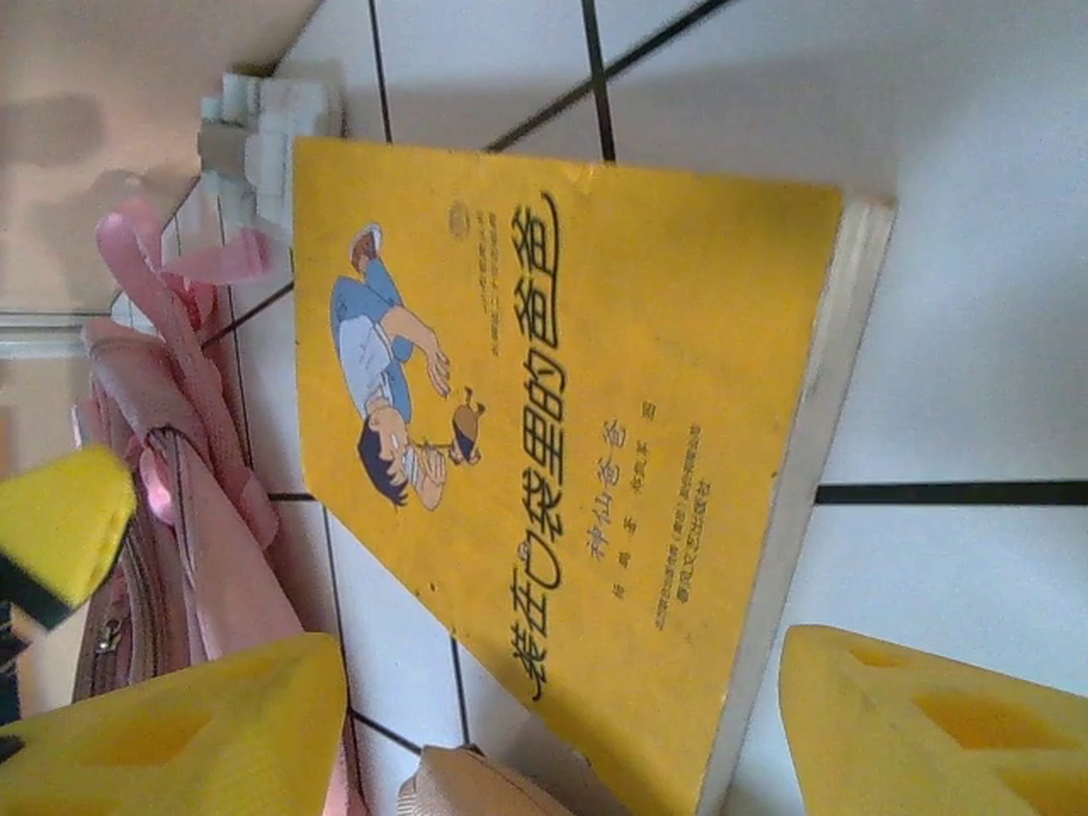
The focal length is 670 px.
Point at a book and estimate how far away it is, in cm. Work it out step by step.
Position in the image: (575, 369)
Edge pixels: (542, 717), (595, 166)
Span in the image = √((595 - 542)² + (717 - 166)²) = 554 px
Actual span ≈ 13.6 cm
Depth = focal length × actual span / span in the image = 670 × 13.6 / 554 = 16.4 cm
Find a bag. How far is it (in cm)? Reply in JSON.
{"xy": [194, 595], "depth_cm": 29.9}
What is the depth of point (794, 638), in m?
0.09
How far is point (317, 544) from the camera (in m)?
0.32
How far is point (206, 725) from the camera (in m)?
0.07
